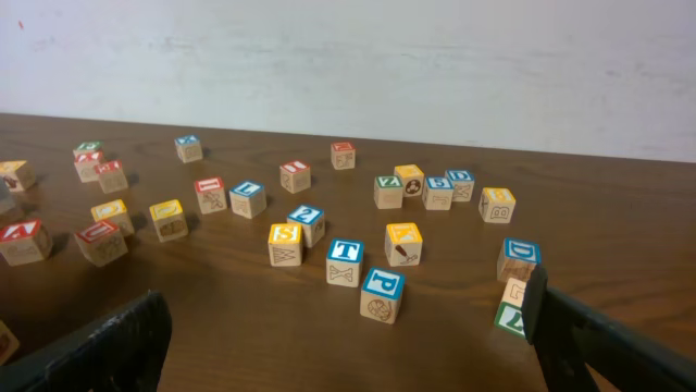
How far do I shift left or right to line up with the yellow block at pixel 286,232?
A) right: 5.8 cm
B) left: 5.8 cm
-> B)
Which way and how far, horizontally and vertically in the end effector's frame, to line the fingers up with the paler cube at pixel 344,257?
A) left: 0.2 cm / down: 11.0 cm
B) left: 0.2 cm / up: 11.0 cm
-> A)
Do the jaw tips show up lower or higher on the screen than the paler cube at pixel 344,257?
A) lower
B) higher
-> A)
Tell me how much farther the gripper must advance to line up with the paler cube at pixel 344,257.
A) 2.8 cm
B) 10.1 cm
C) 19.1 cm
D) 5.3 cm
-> C)
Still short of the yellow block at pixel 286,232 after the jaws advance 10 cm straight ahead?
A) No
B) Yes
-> B)
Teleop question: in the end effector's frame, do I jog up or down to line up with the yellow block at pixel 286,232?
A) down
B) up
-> A)
